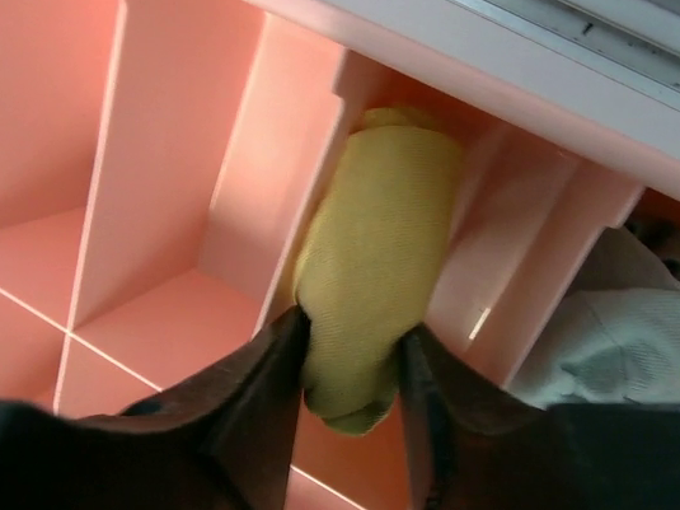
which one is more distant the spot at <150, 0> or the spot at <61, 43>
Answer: The spot at <61, 43> is the more distant one.
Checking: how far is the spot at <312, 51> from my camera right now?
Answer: It's roughly 6.8 in from the lens.
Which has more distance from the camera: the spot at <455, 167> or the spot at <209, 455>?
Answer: The spot at <455, 167>, I'd say.
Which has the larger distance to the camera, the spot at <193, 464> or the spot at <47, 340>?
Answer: Looks like the spot at <47, 340>.
